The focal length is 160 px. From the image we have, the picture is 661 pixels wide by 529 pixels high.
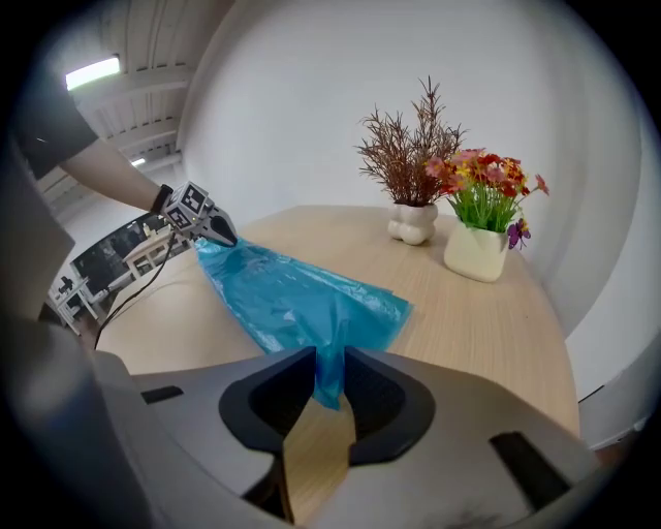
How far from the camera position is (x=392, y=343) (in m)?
0.14

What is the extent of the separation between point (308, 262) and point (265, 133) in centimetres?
112.9

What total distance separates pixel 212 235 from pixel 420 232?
499mm

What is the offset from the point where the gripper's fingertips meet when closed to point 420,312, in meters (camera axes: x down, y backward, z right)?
(0.002, -0.062, 0.113)

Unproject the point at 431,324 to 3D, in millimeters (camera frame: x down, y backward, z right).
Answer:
(65, -151, 110)

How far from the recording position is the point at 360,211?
0.62 m

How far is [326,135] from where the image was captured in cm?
63.5

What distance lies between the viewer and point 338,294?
181 mm

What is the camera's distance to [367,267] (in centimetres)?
26.8

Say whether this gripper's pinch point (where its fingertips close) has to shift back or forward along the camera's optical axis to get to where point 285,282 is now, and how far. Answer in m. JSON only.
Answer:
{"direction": "forward", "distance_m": 0.118}

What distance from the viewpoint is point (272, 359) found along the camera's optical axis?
7.8 centimetres

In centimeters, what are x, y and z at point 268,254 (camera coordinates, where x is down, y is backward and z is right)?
(-2.6, -32.3, -14.0)

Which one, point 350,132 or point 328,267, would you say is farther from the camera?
point 350,132

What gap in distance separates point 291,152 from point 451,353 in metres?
1.10

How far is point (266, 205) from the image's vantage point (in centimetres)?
119.5

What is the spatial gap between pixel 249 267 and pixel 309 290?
0.536ft

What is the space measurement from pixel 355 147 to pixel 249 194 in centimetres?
114.0

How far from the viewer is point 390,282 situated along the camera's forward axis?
0.22 metres

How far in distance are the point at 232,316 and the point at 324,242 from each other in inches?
10.29

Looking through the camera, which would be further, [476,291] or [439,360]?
[476,291]

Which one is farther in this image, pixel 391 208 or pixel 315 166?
pixel 315 166

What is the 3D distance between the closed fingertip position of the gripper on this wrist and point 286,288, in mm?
121

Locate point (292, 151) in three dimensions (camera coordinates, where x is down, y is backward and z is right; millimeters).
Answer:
(-691, -793, -238)

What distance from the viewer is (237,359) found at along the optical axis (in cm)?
14.3

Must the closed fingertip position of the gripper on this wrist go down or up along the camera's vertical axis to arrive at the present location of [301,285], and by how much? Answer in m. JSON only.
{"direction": "up", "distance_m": 0.027}

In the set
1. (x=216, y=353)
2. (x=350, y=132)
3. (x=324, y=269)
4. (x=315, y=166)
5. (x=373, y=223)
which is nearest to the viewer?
(x=216, y=353)

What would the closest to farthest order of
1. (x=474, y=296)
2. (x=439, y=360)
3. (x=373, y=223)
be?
(x=439, y=360)
(x=474, y=296)
(x=373, y=223)
